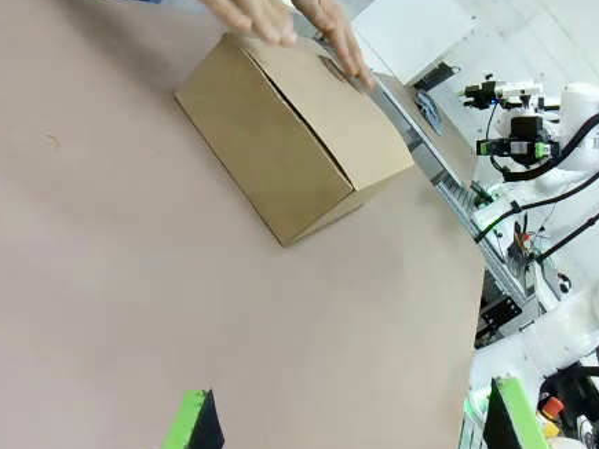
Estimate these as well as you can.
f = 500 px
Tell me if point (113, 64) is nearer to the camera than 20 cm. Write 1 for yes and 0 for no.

0

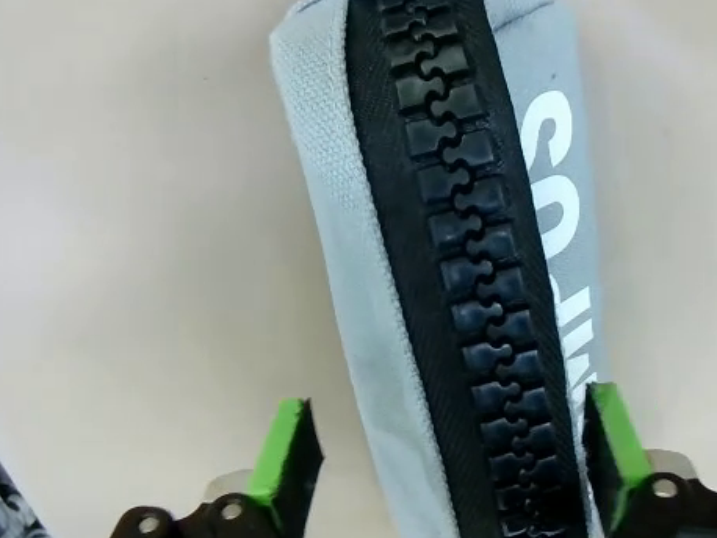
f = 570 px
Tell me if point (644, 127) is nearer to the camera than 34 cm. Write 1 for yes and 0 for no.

1

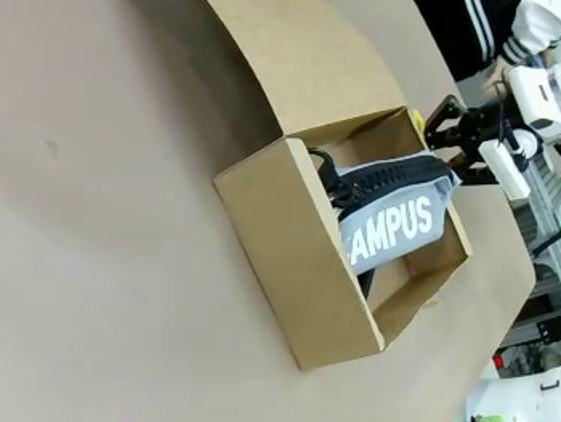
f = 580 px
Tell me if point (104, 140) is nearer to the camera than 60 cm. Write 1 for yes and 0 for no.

1

